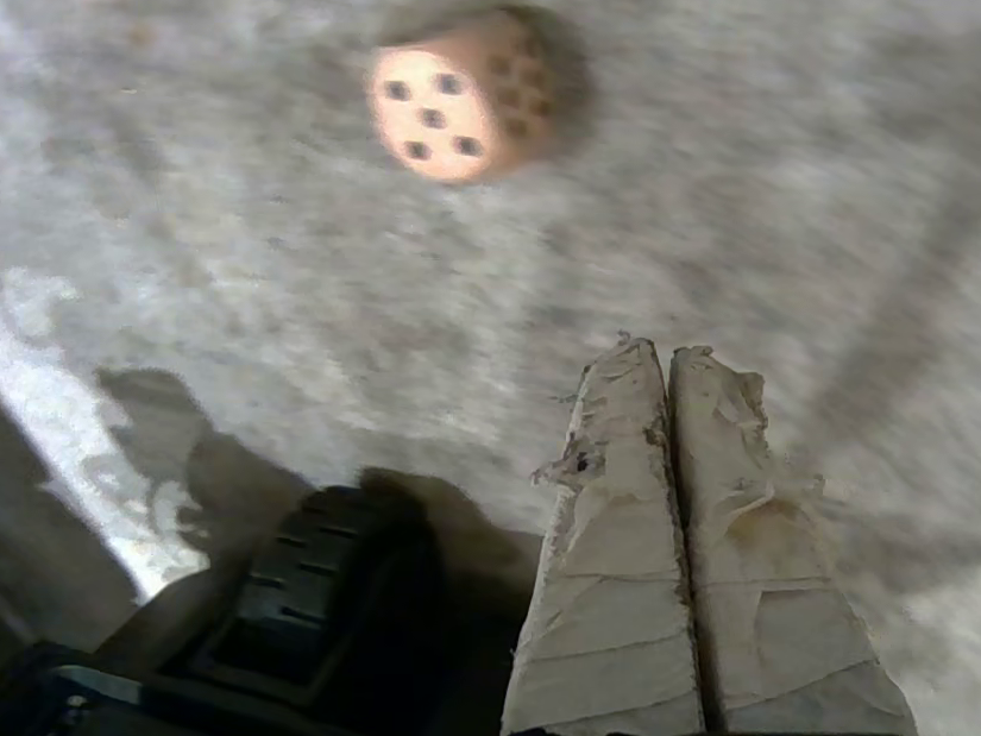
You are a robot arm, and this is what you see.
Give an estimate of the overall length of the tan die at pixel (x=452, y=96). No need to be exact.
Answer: 70 mm.
